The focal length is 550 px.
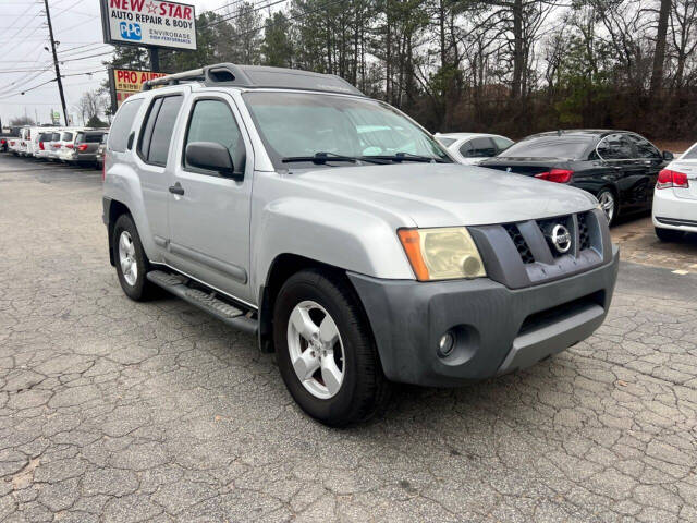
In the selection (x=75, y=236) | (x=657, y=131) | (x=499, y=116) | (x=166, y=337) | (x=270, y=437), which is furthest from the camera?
(x=499, y=116)

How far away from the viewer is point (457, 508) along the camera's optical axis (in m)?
2.36

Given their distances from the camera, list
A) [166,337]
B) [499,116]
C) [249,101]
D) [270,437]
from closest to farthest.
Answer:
1. [270,437]
2. [249,101]
3. [166,337]
4. [499,116]

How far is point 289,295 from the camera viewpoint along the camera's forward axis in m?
3.00

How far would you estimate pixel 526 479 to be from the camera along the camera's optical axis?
2547 millimetres

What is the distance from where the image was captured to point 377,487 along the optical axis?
251 centimetres

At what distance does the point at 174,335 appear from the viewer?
440 cm

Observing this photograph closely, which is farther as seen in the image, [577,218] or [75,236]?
[75,236]

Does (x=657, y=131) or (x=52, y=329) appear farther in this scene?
(x=657, y=131)

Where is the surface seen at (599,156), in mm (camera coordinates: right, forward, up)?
(3635, 7957, 1522)

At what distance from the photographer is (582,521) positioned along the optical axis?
227cm

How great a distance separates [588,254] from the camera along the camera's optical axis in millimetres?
3021

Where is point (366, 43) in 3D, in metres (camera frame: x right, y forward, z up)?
(1.16, 35.44, 14.08)

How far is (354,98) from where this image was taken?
421cm

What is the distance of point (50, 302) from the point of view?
17.4 ft

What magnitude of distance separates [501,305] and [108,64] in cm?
6133

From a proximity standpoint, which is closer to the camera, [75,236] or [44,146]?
[75,236]

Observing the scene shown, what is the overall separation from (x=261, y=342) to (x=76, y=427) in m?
1.10

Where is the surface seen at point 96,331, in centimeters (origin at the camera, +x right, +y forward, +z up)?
(-206, 450, -58)

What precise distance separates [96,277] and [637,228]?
798 cm

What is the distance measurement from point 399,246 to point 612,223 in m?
7.32

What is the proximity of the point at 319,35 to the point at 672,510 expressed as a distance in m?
38.2

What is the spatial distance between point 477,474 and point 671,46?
2625cm
